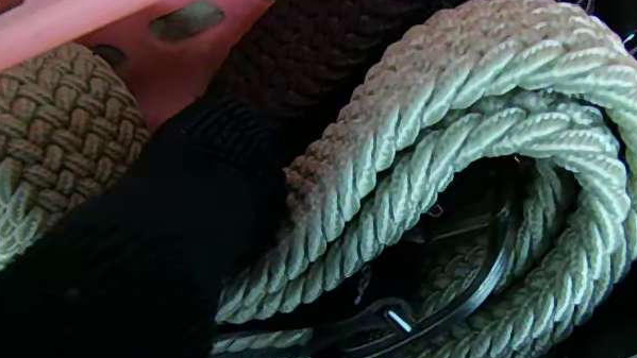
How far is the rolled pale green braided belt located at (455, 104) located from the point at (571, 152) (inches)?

0.7 in

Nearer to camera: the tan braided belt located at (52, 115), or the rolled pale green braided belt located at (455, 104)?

The rolled pale green braided belt

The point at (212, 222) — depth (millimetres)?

77 mm

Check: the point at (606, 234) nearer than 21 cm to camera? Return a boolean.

True

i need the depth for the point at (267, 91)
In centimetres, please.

9.7 cm

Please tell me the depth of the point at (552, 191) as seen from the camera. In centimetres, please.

9.0 cm

